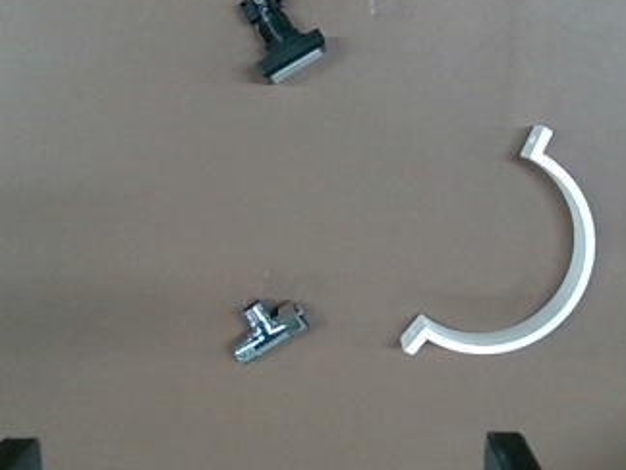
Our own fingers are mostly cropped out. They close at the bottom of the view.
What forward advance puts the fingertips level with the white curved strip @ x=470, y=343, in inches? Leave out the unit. 15.4
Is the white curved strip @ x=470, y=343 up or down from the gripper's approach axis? down
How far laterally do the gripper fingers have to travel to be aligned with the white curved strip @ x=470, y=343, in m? right: 0.126
